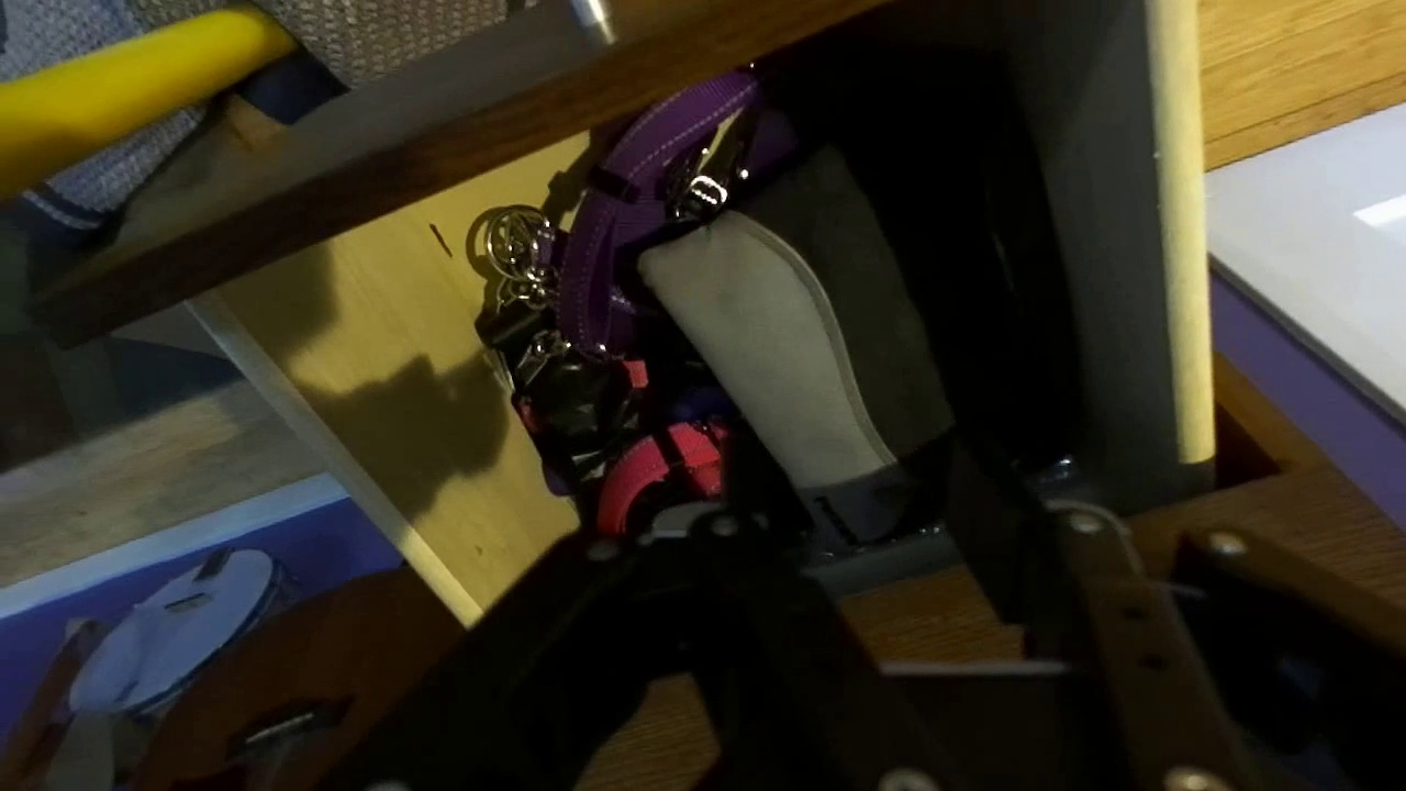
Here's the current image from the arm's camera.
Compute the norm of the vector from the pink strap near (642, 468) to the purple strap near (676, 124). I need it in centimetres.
17.2 cm
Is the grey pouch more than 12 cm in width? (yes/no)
No
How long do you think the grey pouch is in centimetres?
16.8 cm
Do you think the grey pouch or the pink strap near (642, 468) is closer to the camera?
The grey pouch
